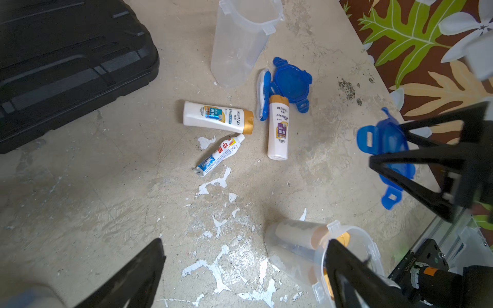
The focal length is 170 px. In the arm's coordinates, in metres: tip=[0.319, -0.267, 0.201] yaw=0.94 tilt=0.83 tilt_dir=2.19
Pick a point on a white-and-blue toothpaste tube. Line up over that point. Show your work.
White-and-blue toothpaste tube: pixel (230, 145)
Where the gripper would land: (205, 224)
Gap right in the picture ≈ 0.030 m
Gap up in the picture ≈ 0.116 m
Picture right, in the arm's axes = (cos(yaw), sin(yaw)) = (cos(0.94), sin(0.94)) = (0.590, 0.808)
Picture up, in the arm's axes = (-sin(yaw), cos(yaw)) = (-0.808, 0.590)
Move = gap right * picture right + gap up * picture up = 0.030 * (0.590, 0.808) + 0.116 * (-0.808, 0.590) = (-0.076, 0.093) m
Goal = tip + move = (0.319, -0.267) + (-0.076, 0.093) = (0.243, -0.174) m
Distance to move = sqrt((-0.076)^2 + 0.093^2) = 0.120 m
Lined up already (within 0.02 m)? 0.120 >= 0.02, so no
